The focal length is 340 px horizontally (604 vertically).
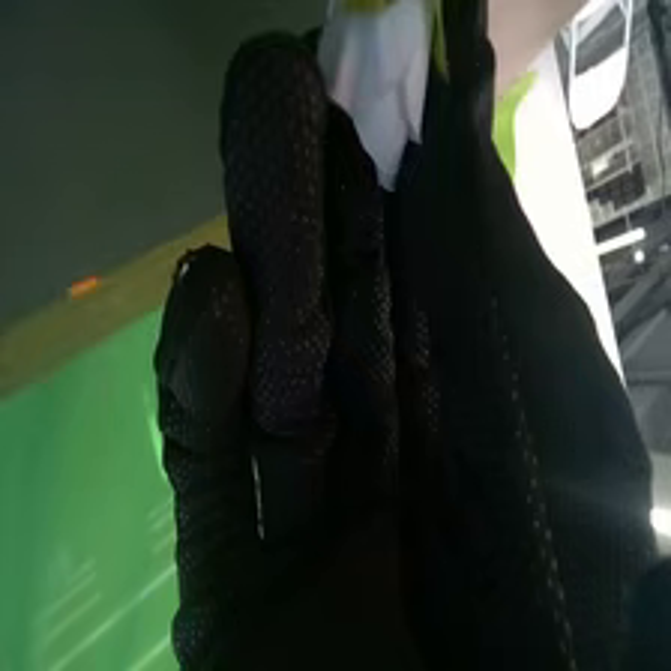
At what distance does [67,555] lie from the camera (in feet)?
1.166

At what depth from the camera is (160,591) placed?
394 mm

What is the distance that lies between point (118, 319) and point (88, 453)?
0.100m

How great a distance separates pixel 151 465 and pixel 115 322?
10.8 cm

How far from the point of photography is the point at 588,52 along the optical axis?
1.939 meters

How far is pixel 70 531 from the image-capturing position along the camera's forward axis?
1.166ft

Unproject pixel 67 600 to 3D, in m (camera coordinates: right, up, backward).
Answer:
(-0.289, -0.160, -0.357)

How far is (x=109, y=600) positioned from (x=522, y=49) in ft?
1.841

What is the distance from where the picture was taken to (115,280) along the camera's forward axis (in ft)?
0.859

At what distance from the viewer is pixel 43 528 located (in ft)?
1.136

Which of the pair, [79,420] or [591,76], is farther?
[591,76]

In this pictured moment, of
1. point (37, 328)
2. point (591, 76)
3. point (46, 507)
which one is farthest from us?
point (591, 76)

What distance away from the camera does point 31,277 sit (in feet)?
0.665

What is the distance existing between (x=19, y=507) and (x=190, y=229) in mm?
255

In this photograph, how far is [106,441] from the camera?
366 millimetres

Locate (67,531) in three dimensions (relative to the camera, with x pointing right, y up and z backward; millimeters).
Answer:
(-287, -118, -355)

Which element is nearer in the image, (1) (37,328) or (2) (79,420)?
(1) (37,328)
